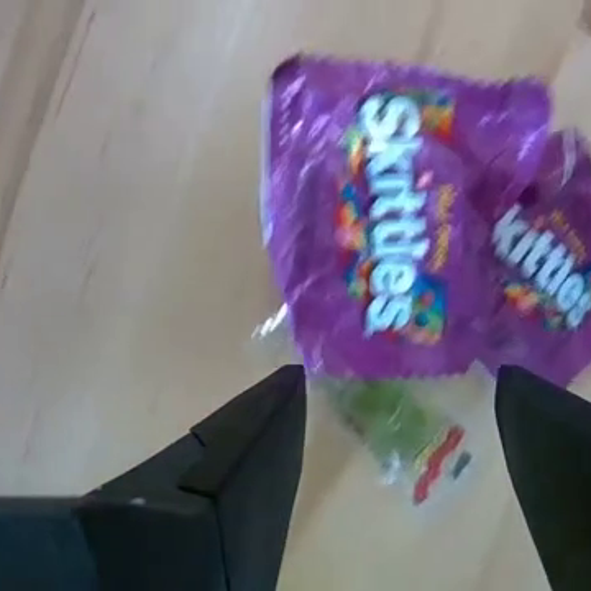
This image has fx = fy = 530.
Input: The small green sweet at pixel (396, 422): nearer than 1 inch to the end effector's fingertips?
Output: No.
